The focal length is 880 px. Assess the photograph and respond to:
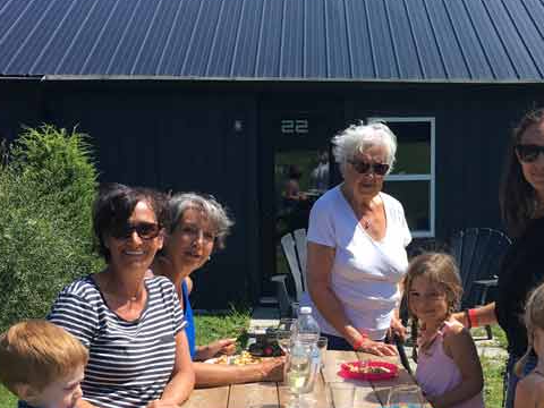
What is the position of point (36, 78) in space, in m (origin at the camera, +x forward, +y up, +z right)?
(9.93, 1.33, -2.50)

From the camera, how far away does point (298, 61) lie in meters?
10.2

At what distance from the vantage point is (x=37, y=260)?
7.10m

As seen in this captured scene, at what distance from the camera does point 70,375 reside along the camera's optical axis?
2326mm

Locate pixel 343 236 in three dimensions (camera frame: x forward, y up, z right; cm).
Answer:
(370, -14, 30)

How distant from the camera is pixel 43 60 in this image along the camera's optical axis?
10294mm

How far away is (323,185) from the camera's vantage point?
10179mm

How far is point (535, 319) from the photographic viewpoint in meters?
2.56

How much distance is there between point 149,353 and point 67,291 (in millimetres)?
363

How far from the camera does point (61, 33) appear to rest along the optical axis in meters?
10.9

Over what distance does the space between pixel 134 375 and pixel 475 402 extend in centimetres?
126

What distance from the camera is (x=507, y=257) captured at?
3160 mm

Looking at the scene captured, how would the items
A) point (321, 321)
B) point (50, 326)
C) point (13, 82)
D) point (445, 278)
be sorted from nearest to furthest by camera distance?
1. point (50, 326)
2. point (445, 278)
3. point (321, 321)
4. point (13, 82)

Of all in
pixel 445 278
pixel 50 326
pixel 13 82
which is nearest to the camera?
pixel 50 326

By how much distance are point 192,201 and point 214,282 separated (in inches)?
252

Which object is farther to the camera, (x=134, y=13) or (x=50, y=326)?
(x=134, y=13)

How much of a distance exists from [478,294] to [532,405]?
260 inches

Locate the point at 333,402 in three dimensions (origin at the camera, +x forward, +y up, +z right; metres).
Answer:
(2.74, -0.63, 0.19)

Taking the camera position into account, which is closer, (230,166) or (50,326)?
(50,326)

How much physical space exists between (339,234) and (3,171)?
4.79m

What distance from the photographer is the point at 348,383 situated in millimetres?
3179

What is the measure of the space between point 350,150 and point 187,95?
670cm

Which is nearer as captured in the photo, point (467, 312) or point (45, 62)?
point (467, 312)
